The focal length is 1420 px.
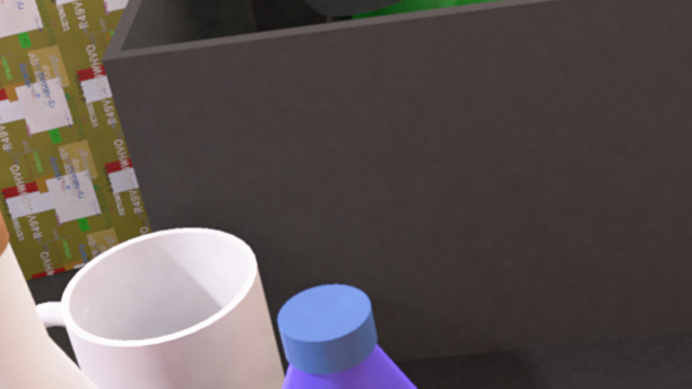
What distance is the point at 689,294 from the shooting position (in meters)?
0.627

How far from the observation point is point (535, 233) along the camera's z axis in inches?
24.19

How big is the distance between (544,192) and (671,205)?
0.178 ft

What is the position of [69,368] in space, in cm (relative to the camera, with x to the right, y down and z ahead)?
(-7.9, 5.0, 40.6)

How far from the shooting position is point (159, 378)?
1.795 ft

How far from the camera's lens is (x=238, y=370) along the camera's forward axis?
560mm

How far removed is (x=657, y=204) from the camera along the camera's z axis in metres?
0.603

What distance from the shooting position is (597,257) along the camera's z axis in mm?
619

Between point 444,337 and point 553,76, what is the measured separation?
0.459 ft

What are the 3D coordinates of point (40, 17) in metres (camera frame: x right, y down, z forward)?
(-0.150, -0.087, 0.699)

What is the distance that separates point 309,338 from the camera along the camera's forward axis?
17.34 inches

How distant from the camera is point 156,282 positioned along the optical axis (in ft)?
2.020

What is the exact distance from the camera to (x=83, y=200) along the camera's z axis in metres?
0.752

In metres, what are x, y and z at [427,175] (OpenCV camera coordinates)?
(0.035, -0.008, 0.602)
